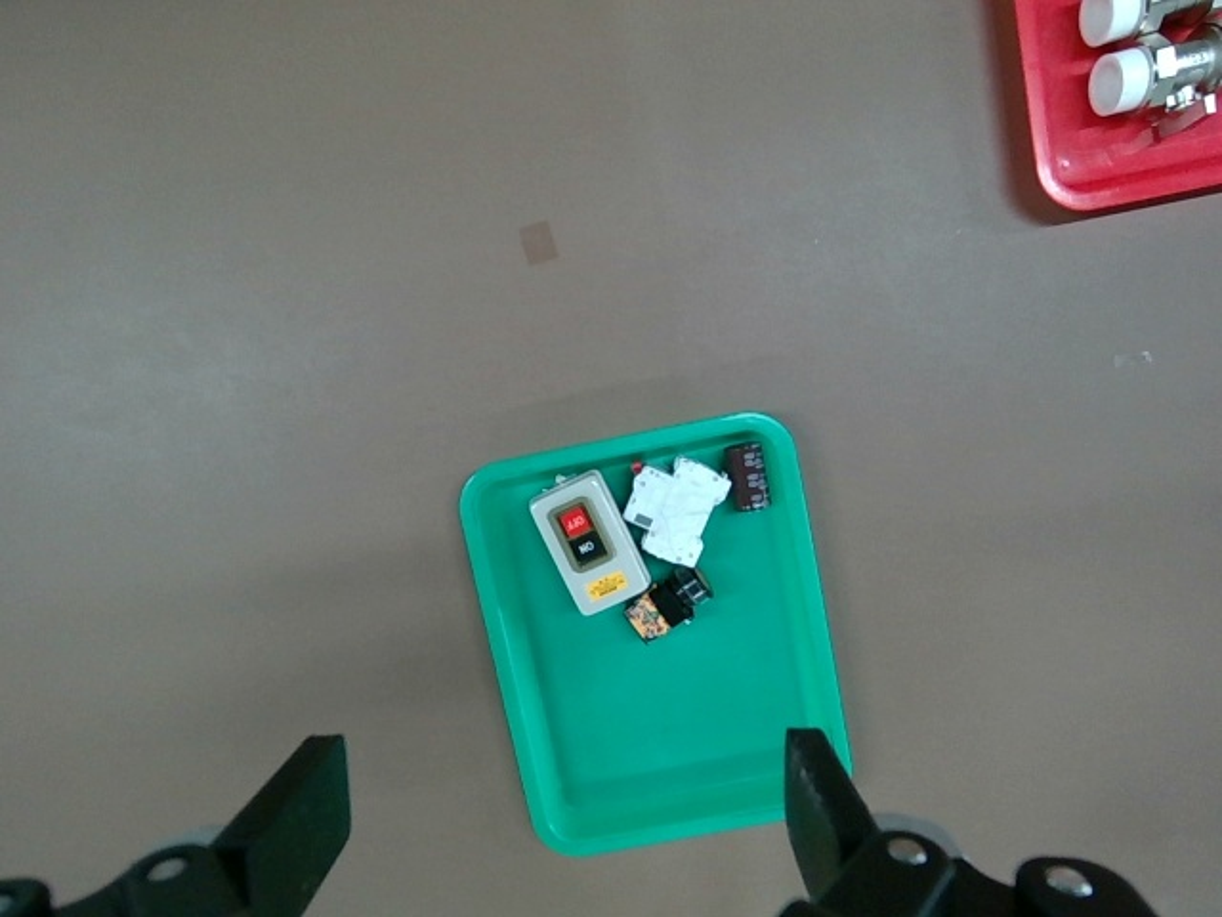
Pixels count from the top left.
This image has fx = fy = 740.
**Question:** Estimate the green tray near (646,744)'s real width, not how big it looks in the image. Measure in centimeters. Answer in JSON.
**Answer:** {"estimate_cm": 26.3}

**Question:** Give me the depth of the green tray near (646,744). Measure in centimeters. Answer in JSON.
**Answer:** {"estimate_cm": 62.2}

